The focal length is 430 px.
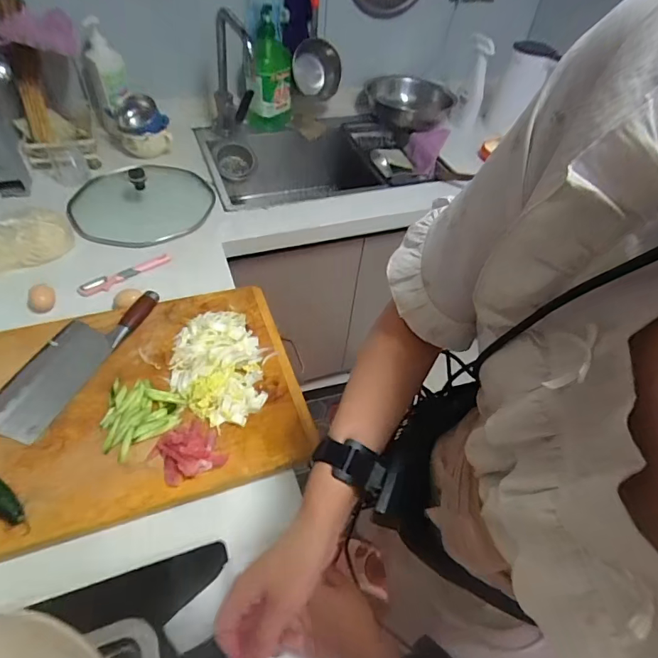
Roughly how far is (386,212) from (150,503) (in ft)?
2.650

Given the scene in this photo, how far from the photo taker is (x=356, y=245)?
1.226 m

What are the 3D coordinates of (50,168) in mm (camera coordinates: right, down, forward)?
(-642, -370, 994)

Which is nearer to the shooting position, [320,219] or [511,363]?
[511,363]

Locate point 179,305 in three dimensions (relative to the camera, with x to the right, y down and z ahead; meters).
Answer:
(-0.272, -0.042, 0.783)

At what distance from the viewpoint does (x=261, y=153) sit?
3.974 feet

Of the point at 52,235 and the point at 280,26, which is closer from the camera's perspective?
the point at 52,235

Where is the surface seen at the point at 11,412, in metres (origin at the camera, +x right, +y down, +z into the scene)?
(-0.459, 0.121, 0.623)

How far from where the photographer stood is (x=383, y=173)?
4.067ft

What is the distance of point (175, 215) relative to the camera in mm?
1053

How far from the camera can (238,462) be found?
0.606 meters

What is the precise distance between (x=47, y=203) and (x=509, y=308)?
110.5cm

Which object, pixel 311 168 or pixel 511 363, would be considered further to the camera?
pixel 311 168

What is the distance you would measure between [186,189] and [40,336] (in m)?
0.489

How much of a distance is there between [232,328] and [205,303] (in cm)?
11.0

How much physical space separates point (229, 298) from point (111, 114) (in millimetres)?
621

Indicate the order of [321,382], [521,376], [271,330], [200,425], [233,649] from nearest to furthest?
[521,376], [233,649], [200,425], [271,330], [321,382]

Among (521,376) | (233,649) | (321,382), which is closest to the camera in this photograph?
(521,376)

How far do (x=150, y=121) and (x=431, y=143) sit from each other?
805mm

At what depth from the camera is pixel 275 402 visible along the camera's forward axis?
67.3cm

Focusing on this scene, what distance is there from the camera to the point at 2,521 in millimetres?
532

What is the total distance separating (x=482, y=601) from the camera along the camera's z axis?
0.431 meters

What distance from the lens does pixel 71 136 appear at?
40.26 inches
